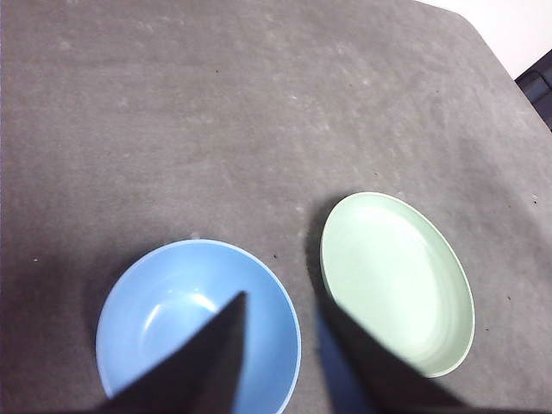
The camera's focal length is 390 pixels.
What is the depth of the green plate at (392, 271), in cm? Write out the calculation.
True span ≈ 19.6 cm
Edge pixels: (331, 212), (470, 345)
Apparent span = √((470 − 331)² + (345 − 212)²) = 192 px
Depth = focal length × true span / apparent span = 390 × 19.6 / 192 = 39.8 cm
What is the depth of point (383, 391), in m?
0.070
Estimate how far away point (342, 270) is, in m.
0.399
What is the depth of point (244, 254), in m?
0.306
